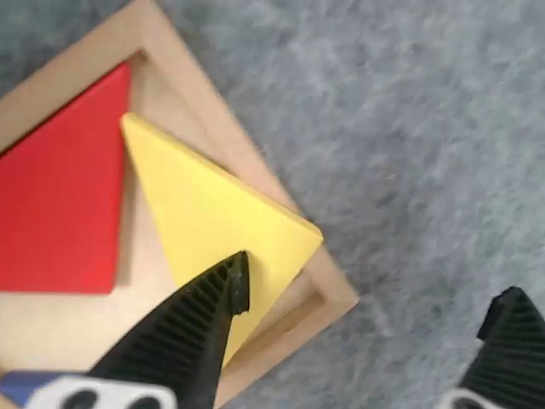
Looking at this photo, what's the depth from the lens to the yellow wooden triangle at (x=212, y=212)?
12.0 centimeters from the camera.

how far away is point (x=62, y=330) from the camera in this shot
It's 12.8 centimeters away.

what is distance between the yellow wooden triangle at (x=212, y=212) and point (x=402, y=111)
Just about 7.4 centimeters.

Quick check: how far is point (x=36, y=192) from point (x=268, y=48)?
roughly 7.8 centimeters

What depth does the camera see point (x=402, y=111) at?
Looks like 13.3 centimeters.

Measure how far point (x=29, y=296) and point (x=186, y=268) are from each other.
That's roughly 4.9 centimeters.

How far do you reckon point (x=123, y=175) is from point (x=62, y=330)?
Around 5.7 centimeters, point to point.

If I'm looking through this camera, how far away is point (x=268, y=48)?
That's 11.7 centimeters.

